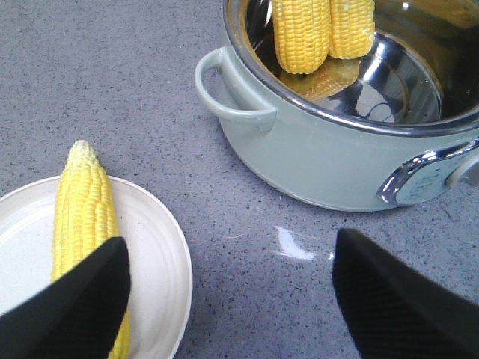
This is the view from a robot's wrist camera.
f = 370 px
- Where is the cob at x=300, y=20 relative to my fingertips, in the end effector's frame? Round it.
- Move the gripper 6 cm right, 7 cm up and 24 cm forward.
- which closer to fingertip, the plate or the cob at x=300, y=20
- The plate is the nearer one.
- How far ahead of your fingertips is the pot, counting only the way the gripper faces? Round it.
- It's 13 cm.
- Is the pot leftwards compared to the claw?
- no
